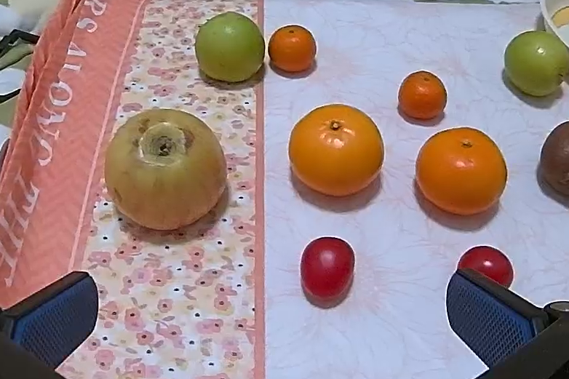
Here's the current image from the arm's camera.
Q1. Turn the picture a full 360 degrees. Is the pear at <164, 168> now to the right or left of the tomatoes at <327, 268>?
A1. Left.

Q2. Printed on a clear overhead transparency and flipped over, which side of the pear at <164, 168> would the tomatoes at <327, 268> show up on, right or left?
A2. Left.

